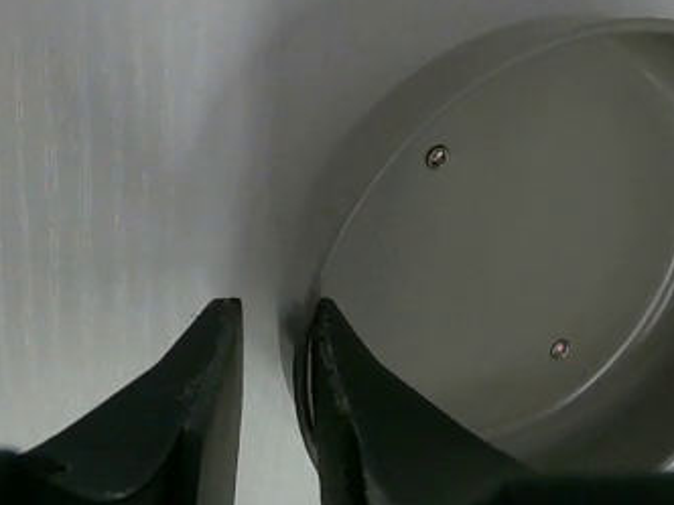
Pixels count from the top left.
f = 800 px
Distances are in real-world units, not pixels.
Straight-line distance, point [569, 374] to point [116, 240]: 10.8 centimeters.
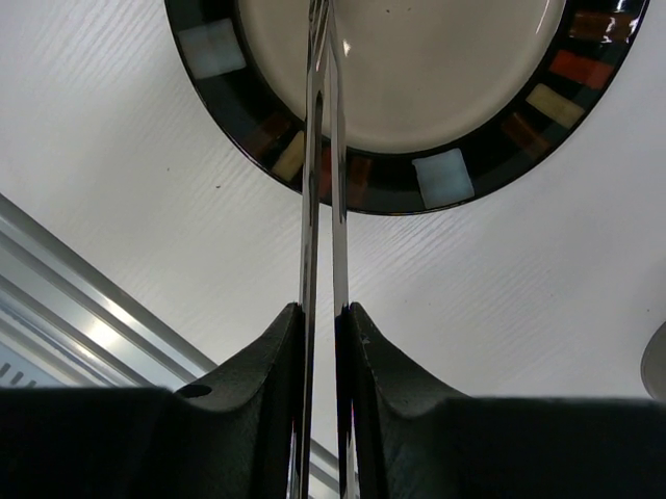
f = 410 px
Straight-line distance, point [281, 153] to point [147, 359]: 19.3 centimeters.
